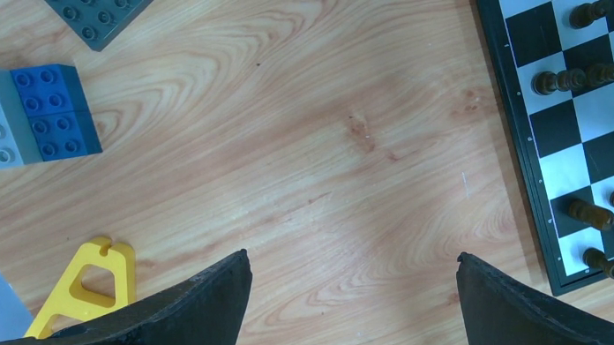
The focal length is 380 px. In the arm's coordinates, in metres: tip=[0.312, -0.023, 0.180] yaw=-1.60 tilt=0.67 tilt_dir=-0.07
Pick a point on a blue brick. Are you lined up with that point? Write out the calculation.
Blue brick: at (49, 88)
Where the gripper would land if it went straight down: (347, 191)
Offset right in the picture ≈ -0.209 m
Offset up in the picture ≈ 0.076 m
Picture right, in the arm's axes = (cos(yaw), sin(yaw)) = (cos(-1.60), sin(-1.60)) = (-0.029, -1.000)
Picture up, in the arm's axes = (-sin(yaw), cos(yaw)) = (1.000, -0.029)
Move = offset right * picture right + offset up * picture up = -0.209 * (-0.029, -1.000) + 0.076 * (1.000, -0.029) = (0.082, 0.207) m
Target = tip + move = (0.312, -0.023) + (0.082, 0.207) = (0.394, 0.184) m
Distance to move = sqrt(0.082^2 + 0.207^2) = 0.223 m
Lined up (within 0.02 m)? 0.223 >= 0.02, so no
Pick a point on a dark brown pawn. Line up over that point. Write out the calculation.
Dark brown pawn: at (595, 259)
Where the gripper would land if it went straight down: (347, 191)
Offset right in the picture ≈ 0.205 m
Offset up in the picture ≈ -0.051 m
Picture right, in the arm's axes = (cos(yaw), sin(yaw)) = (cos(-1.60), sin(-1.60)) = (-0.029, -1.000)
Picture up, in the arm's axes = (-sin(yaw), cos(yaw)) = (1.000, -0.029)
Move = offset right * picture right + offset up * picture up = 0.205 * (-0.029, -1.000) + (-0.051) * (1.000, -0.029) = (-0.057, -0.204) m
Target = tip + move = (0.312, -0.023) + (-0.057, -0.204) = (0.255, -0.227) m
Distance to move = sqrt((-0.057)^2 + (-0.204)^2) = 0.212 m
Already lined up (within 0.02 m)? 0.212 >= 0.02, so no
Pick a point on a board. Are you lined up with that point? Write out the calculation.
Board: at (585, 159)
Where the gripper would land if it went straight down: (347, 191)
Offset right in the picture ≈ 0.188 m
Offset up in the picture ≈ 0.031 m
Picture right, in the arm's axes = (cos(yaw), sin(yaw)) = (cos(-1.60), sin(-1.60)) = (-0.029, -1.000)
Picture up, in the arm's axes = (-sin(yaw), cos(yaw)) = (1.000, -0.029)
Move = offset right * picture right + offset up * picture up = 0.188 * (-0.029, -1.000) + 0.031 * (1.000, -0.029) = (0.026, -0.189) m
Target = tip + move = (0.312, -0.023) + (0.026, -0.189) = (0.338, -0.212) m
Distance to move = sqrt(0.026^2 + (-0.189)^2) = 0.191 m
Lined up (within 0.02 m)? 0.191 >= 0.02, so no
